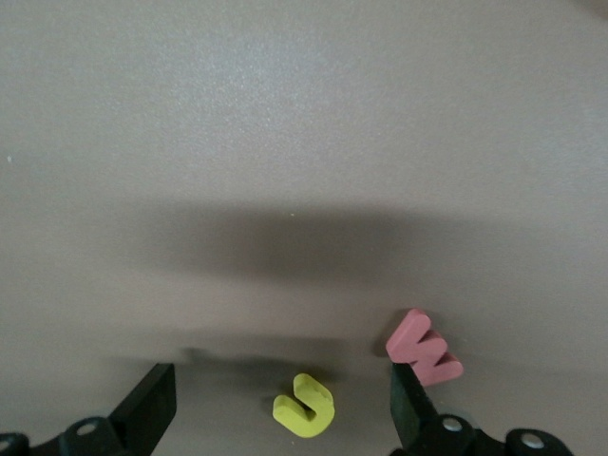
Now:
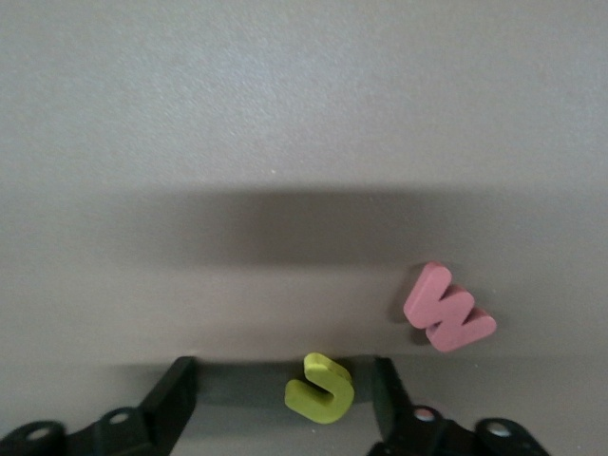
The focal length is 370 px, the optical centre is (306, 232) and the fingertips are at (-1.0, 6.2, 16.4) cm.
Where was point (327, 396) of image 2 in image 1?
[310, 413]
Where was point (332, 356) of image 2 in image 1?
[318, 378]
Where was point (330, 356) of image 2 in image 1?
[317, 378]
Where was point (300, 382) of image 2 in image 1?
[288, 398]
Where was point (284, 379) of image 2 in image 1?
[274, 393]
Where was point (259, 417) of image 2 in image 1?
[246, 424]
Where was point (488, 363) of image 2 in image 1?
[452, 401]
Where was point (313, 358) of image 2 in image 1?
[303, 378]
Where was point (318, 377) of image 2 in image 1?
[305, 396]
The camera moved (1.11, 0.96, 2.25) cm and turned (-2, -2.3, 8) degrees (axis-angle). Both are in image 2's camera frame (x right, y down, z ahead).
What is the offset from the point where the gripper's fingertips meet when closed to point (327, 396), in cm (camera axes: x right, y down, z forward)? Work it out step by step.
Same point in image 1: (310, 413)
Lens distortion: small
Corrected for the turn = (310, 413) rotated by (2, 2.3, -8) degrees = (349, 394)
Shift in x = 349 − 327 = 22 px
Pixels from centre = 349 − 306 = 43 px
Depth = (focal length × move right − pixels from centre × move ahead) ÷ shift = (370 × 1.11 − 43 × 2.25) ÷ 22 = (410.7 − 96.75) ÷ 22 = 313.95 ÷ 22 = 14.3 cm
Right of the camera = (x − centre x) × depth ÷ focal length = (327 − 306) × 14.3 ÷ 370 = 0.8 cm
Down from the camera = (y − centre y) × depth ÷ focal length = (396 − 232) × 14.3 ÷ 370 = 6.3 cm
From the fingertips = (right, down, depth) − fingertips = (0.8, 6.3, 14.3) − (-1.0, 6.2, 16.4) = (1.8, 0.1, -2.1) cm
Between the fingers? yes
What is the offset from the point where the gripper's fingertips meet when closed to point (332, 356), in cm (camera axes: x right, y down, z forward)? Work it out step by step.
Same point in image 1: (318, 378)
Lens distortion: small
Corrected for the turn = (318, 378) rotated by (2, 2.3, -8) degrees = (352, 360)
Shift in x = 352 − 332 = 20 px
Pixels from centre = 352 − 306 = 46 px
Depth = (focal length × move right − pixels from centre × move ahead) ÷ shift = (370 × 1.11 − 46 × 2.25) ÷ 20 = (410.7 − 103.5) ÷ 20 = 307.2 ÷ 20 = 15.4 cm
Right of the camera = (x − centre x) × depth ÷ focal length = (332 − 306) × 15.4 ÷ 370 = 1.1 cm
Down from the camera = (y − centre y) × depth ÷ focal length = (356 − 232) × 15.4 ÷ 370 = 5.2 cm
From the fingertips = (right, down, depth) − fingertips = (1.1, 5.2, 15.4) − (-1.0, 6.2, 16.4) = (2.1, -1.0, -1.0) cm
Between the fingers? maybe
